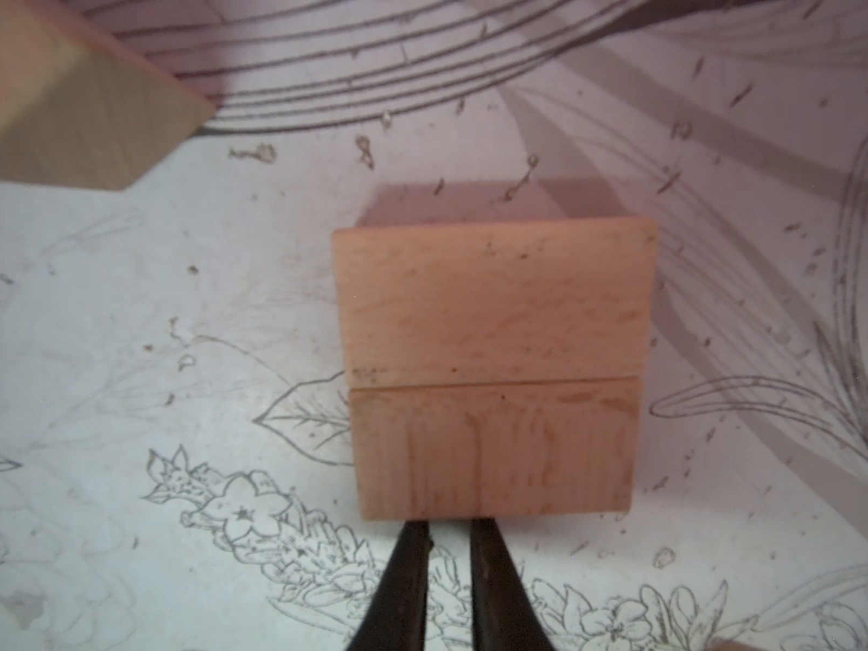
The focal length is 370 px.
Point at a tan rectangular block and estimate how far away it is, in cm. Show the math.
Pixel: (485, 451)
Edges: (354, 456), (635, 445)
Span in pixels = sqrt((635 - 354)^2 + (456 - 445)^2) = 281 px
Physical span ≈ 5.9 cm
Depth = focal length * physical span / span in pixels = 370 * 5.9 / 281 = 7.8 cm
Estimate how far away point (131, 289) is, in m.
0.08
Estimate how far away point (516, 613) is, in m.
0.06
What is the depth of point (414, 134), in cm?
7.6
